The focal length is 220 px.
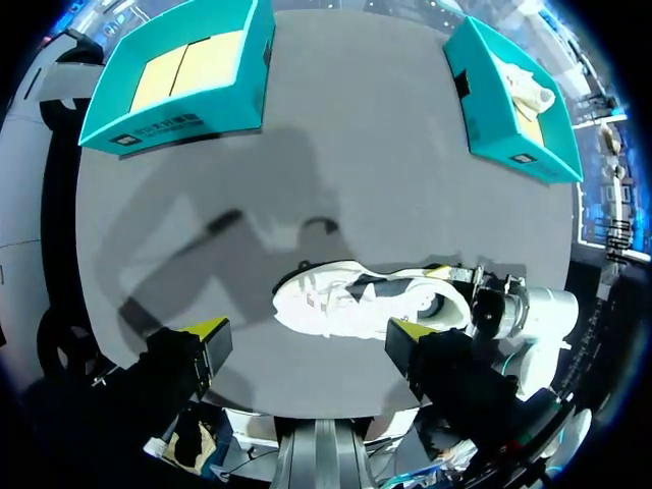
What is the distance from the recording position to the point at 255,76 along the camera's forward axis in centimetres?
23.8

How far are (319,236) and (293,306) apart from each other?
11.4 cm

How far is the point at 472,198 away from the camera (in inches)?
13.08

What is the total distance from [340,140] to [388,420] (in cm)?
101.5

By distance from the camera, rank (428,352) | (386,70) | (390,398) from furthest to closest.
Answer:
1. (390,398)
2. (386,70)
3. (428,352)

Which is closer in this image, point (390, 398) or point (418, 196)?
point (418, 196)

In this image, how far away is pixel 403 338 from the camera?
0.278 feet

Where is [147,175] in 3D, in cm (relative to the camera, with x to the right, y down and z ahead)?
(-34.8, -13.8, 31.8)

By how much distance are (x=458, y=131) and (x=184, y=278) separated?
0.60 metres

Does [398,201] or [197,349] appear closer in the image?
[197,349]

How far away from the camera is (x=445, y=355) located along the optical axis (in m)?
0.06

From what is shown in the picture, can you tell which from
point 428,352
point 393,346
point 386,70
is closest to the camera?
point 428,352

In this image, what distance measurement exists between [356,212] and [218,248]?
0.774 ft

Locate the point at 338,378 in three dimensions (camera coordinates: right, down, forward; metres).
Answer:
(0.041, 0.272, 0.375)

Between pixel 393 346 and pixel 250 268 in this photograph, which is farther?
pixel 250 268

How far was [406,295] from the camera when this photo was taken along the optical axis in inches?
10.36

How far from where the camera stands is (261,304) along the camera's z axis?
1.156 ft

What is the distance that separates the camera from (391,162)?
1.066ft

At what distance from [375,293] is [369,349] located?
0.544 feet

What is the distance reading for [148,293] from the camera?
34.9 cm

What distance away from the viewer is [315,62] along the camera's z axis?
0.30 m

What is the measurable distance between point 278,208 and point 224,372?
0.36 metres

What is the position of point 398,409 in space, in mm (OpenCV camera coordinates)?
(200, 412, 393)
